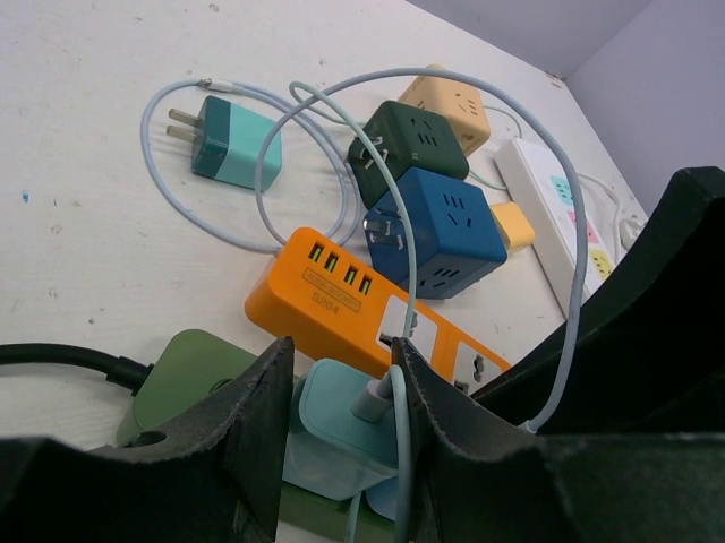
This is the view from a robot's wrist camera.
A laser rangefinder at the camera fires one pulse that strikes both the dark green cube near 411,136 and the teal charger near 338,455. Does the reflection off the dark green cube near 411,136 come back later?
Yes
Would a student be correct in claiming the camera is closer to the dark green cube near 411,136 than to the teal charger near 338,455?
No
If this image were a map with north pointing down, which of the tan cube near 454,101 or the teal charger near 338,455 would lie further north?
The teal charger
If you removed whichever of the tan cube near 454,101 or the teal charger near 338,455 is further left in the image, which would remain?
The tan cube
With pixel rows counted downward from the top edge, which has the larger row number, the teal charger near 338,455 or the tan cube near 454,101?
The teal charger
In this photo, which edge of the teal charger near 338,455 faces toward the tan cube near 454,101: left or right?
Right
